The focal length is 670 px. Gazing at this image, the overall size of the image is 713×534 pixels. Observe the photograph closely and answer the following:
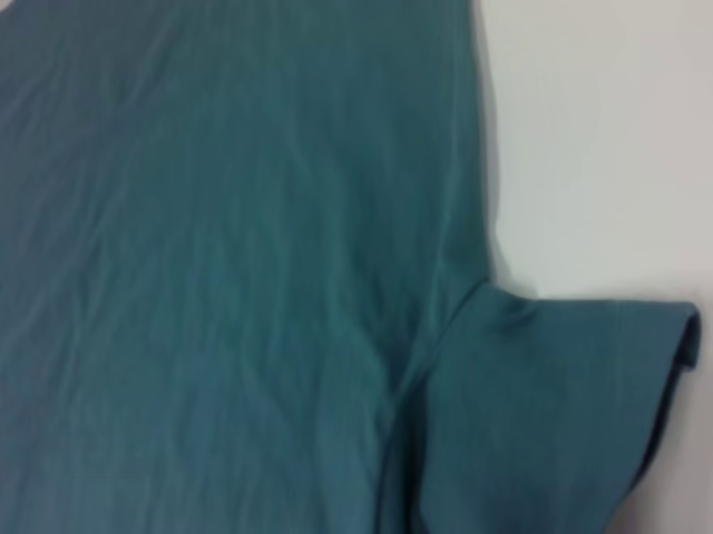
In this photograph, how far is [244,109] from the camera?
384mm

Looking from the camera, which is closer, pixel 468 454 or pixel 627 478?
pixel 627 478

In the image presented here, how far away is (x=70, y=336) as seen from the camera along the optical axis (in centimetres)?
38.6

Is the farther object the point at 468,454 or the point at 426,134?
the point at 426,134

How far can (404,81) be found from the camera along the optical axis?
1.057ft

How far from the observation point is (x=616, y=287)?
0.757ft

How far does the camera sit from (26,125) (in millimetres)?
534

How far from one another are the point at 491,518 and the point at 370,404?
61mm

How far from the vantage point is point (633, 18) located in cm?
26.9

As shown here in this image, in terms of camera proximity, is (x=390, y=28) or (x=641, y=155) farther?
(x=390, y=28)

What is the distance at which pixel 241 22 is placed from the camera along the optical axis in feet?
1.389

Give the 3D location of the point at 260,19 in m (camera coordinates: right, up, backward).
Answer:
(-0.062, 0.153, -0.413)

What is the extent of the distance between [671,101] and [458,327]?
4.41 inches

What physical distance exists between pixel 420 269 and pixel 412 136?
7.0 centimetres

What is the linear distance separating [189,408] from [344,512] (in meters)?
0.101

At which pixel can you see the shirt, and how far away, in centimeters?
(223,278), 33.5 centimeters

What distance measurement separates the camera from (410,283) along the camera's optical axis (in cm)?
27.0

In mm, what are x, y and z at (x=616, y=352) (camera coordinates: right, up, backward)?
(82, -27, -221)
